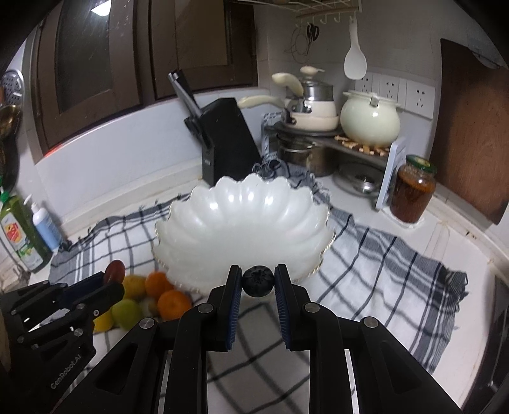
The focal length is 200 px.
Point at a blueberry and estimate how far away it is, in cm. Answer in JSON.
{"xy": [258, 278], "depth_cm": 11.4}
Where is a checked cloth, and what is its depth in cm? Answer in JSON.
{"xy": [370, 272], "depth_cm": 27.9}
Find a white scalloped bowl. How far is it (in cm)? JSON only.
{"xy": [251, 222], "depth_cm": 39.1}
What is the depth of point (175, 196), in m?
0.506
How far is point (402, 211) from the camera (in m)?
0.362
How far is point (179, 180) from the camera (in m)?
0.547
